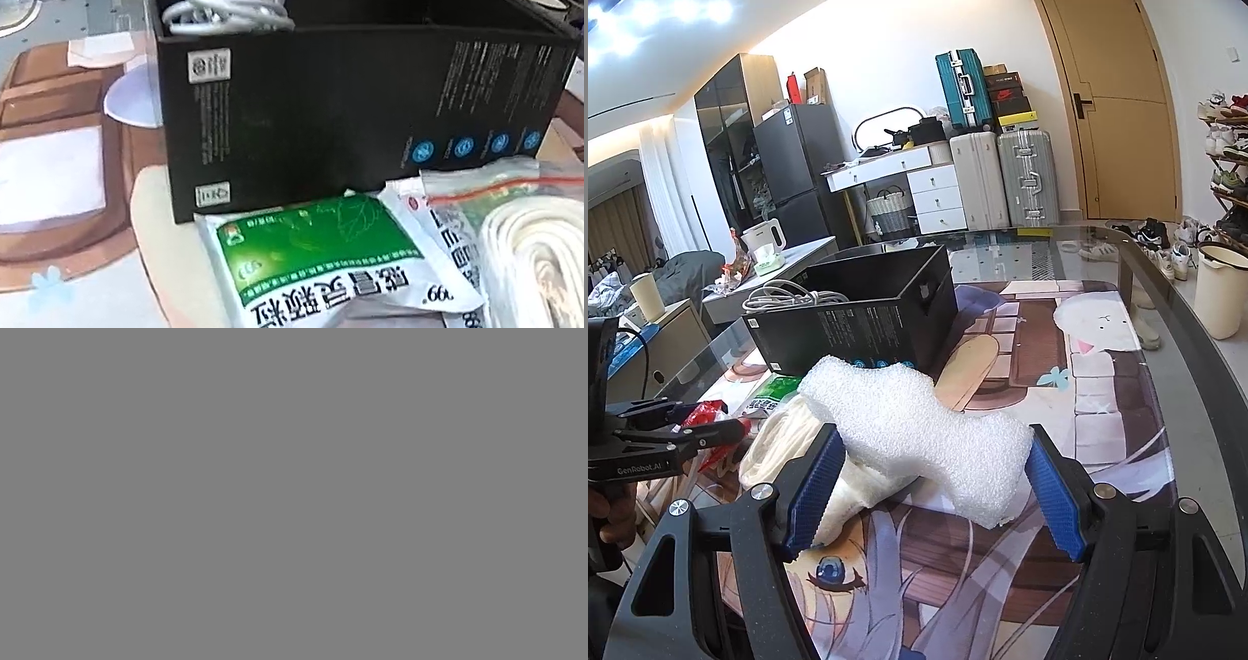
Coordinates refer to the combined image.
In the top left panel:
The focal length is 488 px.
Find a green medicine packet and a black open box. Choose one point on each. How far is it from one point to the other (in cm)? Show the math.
Green medicine packet: at (326, 268), depth ≈ 15.5 cm
Black open box: at (358, 101), depth ≈ 16.6 cm
Offset across the image ≈ 5.8 cm
Depth offset = 16.6 - 15.5 = 1.1 cm
Distance = sqrt(offset across the image^2 + depth offset^2) = sqrt(5.8^2 + 1.1^2) = 5.9 cm
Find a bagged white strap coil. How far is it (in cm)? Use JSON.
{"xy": [556, 315], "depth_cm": 13.1}
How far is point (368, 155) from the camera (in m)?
0.186
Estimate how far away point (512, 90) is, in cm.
18.7
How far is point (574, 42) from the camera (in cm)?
18.0
